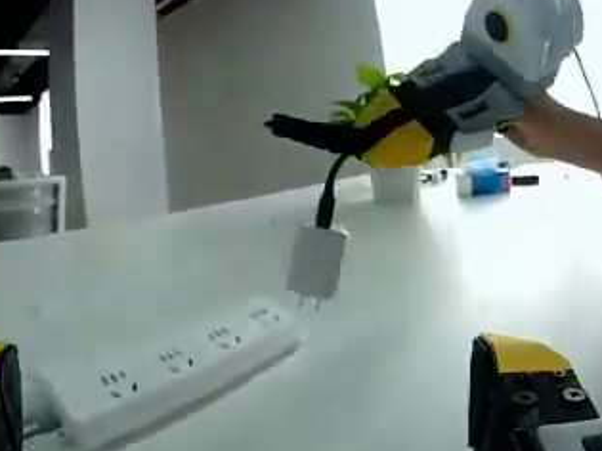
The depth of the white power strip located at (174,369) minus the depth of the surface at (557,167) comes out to -1062 millimetres.
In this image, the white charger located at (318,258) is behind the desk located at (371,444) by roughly 43 millimetres.
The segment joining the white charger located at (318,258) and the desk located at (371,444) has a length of 113 millimetres.
